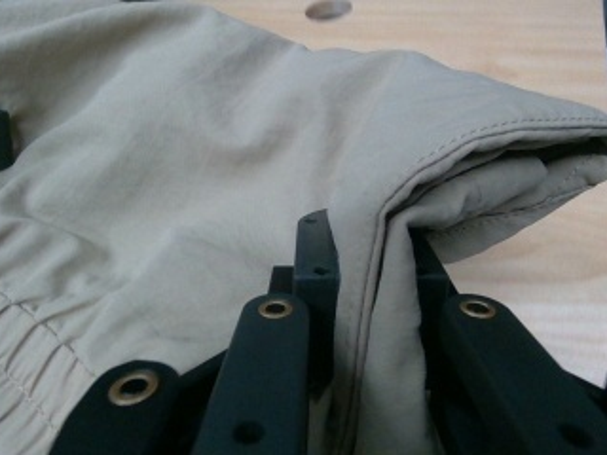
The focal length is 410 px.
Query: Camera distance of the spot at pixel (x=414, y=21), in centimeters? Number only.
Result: 38.6
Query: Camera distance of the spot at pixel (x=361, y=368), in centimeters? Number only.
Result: 7.4
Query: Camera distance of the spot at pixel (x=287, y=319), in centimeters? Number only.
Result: 6.8
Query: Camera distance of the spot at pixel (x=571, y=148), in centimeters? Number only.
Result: 9.0
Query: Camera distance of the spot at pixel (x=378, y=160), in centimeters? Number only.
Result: 8.8
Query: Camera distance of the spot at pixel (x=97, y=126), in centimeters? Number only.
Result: 14.7
